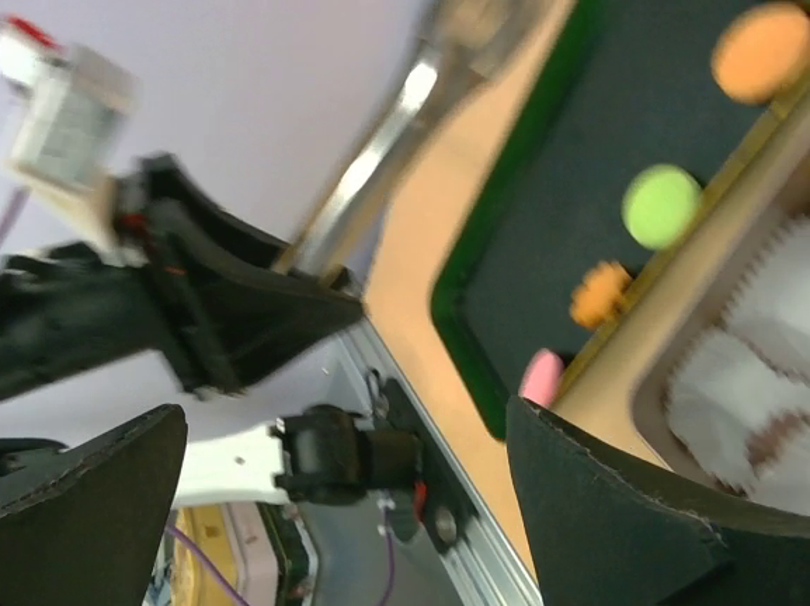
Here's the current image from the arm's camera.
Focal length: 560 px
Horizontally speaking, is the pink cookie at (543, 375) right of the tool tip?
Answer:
yes
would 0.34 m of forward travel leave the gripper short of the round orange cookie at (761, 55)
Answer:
no
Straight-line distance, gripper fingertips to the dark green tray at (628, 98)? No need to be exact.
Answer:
0.30 m
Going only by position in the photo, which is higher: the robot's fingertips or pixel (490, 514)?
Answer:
the robot's fingertips
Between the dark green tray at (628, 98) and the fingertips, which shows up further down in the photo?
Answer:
the fingertips
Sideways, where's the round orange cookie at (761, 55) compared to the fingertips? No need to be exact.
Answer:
right by 0.19 m
